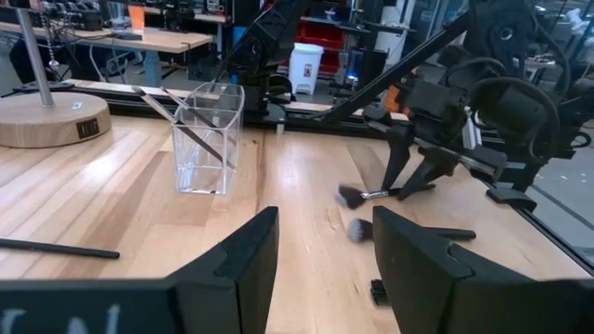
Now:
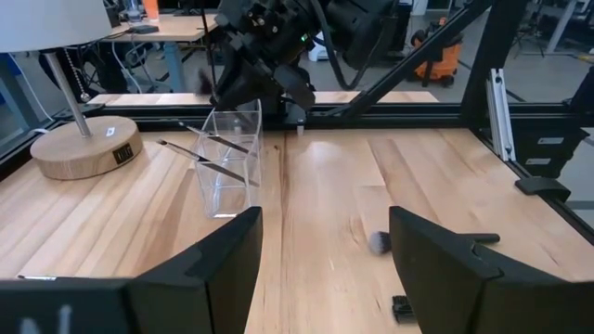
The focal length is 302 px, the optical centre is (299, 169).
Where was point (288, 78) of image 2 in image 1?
moved
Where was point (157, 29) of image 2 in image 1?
[140, 37]
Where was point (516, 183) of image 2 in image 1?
[487, 192]
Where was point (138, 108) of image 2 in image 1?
[112, 92]
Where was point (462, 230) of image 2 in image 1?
[439, 227]
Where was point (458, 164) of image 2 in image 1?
hidden
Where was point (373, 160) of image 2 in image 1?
[352, 161]
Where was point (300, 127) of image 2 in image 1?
[280, 125]
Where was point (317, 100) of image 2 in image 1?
[297, 107]
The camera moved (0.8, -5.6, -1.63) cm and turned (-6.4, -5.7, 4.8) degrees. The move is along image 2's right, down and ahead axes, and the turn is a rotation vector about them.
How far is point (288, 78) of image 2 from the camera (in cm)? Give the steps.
Same point in image 1: it moved, so can't triangulate
Depth by eye ≈ 31.9 cm
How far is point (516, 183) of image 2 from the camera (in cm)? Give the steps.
Same point in image 1: (487, 192)
Lens distortion: small
With the camera's turn undone = (487, 192) rotated by (6.4, 5.7, -4.8) degrees = (532, 140)
Disparity in y = 140 − 183 = -43 px
Pixels from centre = 140 − 169 = -29 px
Depth = (focal length × move down − pixels from centre × move ahead) ÷ disparity = (302 × (-5.6) − (-29) × (-1.63)) ÷ (-43) = (-1691.2 − 47.27) ÷ (-43) = -1738.47 ÷ (-43) = 40.4 cm
